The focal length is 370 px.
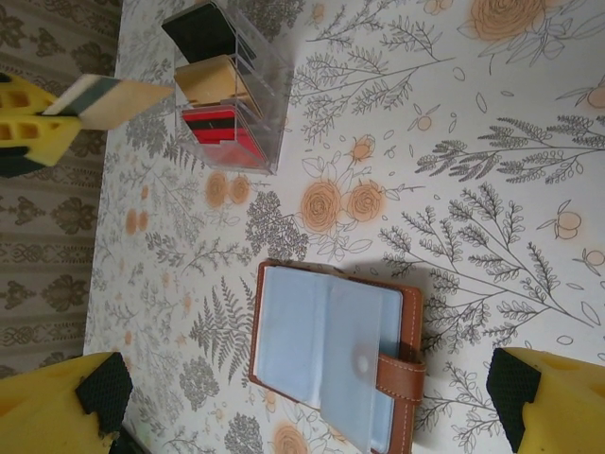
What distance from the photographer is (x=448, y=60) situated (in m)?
0.226

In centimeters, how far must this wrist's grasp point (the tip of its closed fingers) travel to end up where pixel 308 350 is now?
18.4

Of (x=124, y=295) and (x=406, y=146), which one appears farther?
(x=124, y=295)

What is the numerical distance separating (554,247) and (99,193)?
0.728 meters

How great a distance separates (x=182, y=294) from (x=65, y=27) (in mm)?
548

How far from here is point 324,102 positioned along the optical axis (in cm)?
29.4

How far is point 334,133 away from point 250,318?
17.8 cm

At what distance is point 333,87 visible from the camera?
28.9 cm

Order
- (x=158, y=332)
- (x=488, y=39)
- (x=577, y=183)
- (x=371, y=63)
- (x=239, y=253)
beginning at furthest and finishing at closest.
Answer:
(x=158, y=332) → (x=239, y=253) → (x=371, y=63) → (x=488, y=39) → (x=577, y=183)

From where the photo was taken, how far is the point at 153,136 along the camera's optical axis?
1.656 ft

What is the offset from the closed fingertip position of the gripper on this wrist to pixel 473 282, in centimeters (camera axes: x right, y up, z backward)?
(9.3, 0.4, -11.4)

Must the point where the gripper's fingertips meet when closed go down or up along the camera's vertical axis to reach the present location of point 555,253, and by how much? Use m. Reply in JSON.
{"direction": "up", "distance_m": 0.022}

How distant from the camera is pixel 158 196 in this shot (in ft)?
1.573

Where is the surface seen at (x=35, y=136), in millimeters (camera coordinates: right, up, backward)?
(-168, 56, -227)

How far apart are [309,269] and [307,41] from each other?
0.192 m

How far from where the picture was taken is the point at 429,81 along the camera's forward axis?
234 millimetres

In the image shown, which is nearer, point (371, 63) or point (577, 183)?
point (577, 183)

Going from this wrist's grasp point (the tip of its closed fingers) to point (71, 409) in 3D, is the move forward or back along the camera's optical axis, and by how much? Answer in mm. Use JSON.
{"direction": "back", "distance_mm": 21}

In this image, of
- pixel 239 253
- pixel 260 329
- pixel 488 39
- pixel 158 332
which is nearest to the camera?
pixel 488 39

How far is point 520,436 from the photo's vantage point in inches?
3.22

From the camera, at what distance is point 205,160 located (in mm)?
371

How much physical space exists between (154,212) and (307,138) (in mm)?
276

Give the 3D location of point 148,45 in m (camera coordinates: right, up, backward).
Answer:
(-0.232, 0.268, -0.542)

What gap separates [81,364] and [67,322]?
2.360 feet

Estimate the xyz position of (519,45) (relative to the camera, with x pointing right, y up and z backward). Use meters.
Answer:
(0.117, 0.099, -0.199)

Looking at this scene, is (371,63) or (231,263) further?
(231,263)

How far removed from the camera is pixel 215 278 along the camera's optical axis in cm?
37.8
